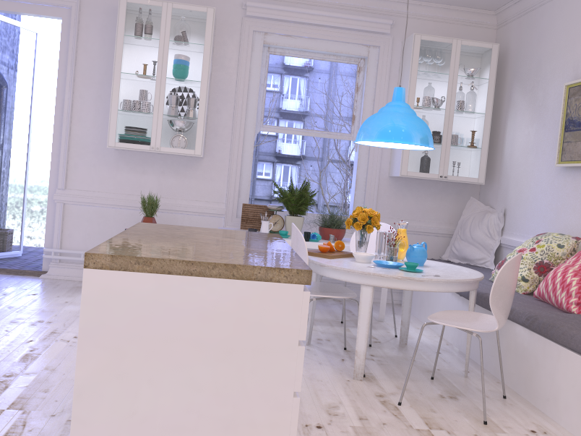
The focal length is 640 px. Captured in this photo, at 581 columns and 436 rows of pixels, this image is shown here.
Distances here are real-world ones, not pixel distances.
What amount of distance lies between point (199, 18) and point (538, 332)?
3.82m

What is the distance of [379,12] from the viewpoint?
6.13 metres

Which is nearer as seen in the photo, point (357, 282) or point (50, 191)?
point (357, 282)

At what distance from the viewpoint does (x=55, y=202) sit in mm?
5941

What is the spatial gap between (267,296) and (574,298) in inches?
97.4

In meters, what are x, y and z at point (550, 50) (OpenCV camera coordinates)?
(2.12, -1.37, 5.16)

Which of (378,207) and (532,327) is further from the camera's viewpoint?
(378,207)

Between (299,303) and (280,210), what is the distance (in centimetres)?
382

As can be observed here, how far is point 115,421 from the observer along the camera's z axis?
1869 mm

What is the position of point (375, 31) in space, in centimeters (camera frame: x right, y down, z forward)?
(81, -178, 606)

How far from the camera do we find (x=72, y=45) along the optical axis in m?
5.85

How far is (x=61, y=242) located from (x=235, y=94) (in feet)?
6.96

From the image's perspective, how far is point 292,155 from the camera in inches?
373

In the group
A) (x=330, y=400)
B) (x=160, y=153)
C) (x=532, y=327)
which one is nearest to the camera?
(x=330, y=400)

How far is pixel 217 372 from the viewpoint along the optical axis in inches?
74.4

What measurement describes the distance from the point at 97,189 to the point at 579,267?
417cm

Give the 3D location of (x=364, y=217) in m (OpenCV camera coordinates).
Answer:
(0.49, -0.01, 4.27)

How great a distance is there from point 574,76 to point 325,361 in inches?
112

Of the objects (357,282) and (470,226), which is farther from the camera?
(470,226)

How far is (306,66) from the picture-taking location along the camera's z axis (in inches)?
246

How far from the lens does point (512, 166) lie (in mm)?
5669

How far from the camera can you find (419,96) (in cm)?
583

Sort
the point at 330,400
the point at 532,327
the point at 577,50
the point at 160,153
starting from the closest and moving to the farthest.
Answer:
the point at 330,400 < the point at 532,327 < the point at 577,50 < the point at 160,153
